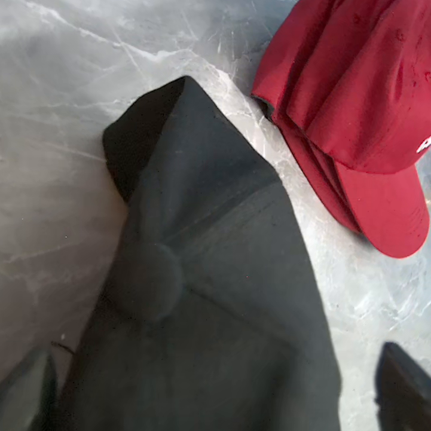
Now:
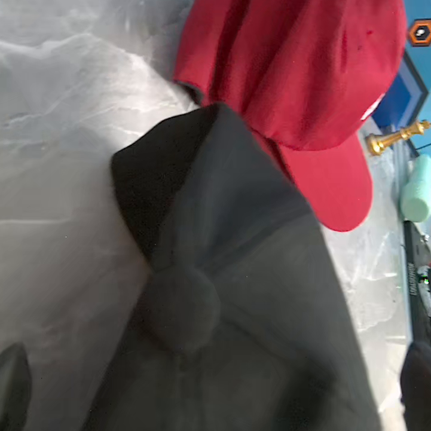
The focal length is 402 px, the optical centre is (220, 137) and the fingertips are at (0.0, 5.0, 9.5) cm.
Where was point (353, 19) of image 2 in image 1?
[410, 59]
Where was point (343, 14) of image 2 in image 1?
[400, 53]
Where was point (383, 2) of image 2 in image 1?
out of view
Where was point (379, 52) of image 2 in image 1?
out of view
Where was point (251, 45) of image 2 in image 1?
[317, 72]
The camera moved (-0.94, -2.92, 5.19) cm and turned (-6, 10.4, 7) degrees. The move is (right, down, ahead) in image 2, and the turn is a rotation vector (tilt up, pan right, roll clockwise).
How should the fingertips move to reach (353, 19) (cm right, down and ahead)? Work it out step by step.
In image 1: (410, 59)
Lens distortion: small
Without the rotation = (410, 59) rotated by (6, -10.4, -7) degrees = (318, 3)
Shift in x = 318 - 353 = -35 px
Pixels from centre = 318 - 220 = 98 px
Depth = (focal length · move right - pixels from centre · move ahead) / shift = (402 · (-0.94) - 98 · 5.19) / (-35) = (-377.88 - 508.62) / (-35) = -886.5 / (-35) = 25.3 cm
Right of the camera ≈ 8.4 cm
Down from the camera ≈ -7.0 cm
From the fingertips = (right, down, depth) - fingertips = (8.4, -7.0, 25.3) - (0.0, 5.0, 9.5) = (8.4, -12.0, 15.8) cm
If I closed now, would that point be between the fingertips? no
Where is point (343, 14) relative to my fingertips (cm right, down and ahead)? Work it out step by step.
In image 1: (400, 53)
Lens distortion: small
Without the rotation = (400, 53) rotated by (6, -10.4, -7) degrees = (309, -2)
Shift in x = 309 - 343 = -34 px
Pixels from centre = 309 - 220 = 89 px
Depth = (focal length · move right - pixels from centre · move ahead) / shift = (402 · (-0.94) - 89 · 5.19) / (-34) = (-377.88 - 461.91) / (-34) = -839.79 / (-34) = 24.7 cm
Right of the camera ≈ 7.6 cm
Down from the camera ≈ -7.1 cm
From the fingertips = (right, down, depth) - fingertips = (7.6, -7.1, 24.7) - (0.0, 5.0, 9.5) = (7.6, -12.1, 15.2) cm
If I closed now, would that point be between the fingertips? no
